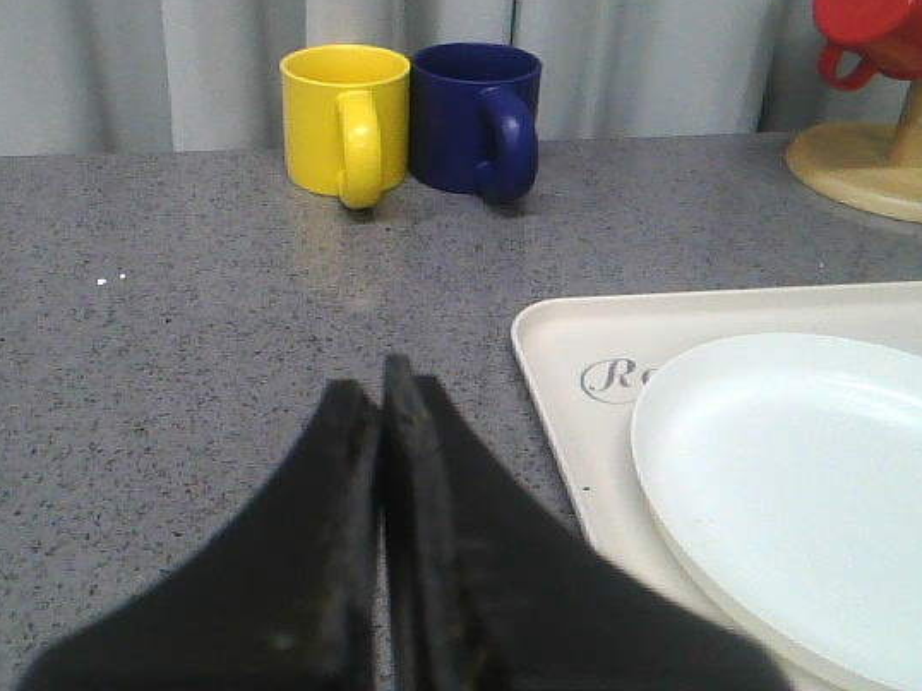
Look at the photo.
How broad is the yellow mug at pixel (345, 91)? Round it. 8 cm.
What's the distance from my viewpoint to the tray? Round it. 42 cm.
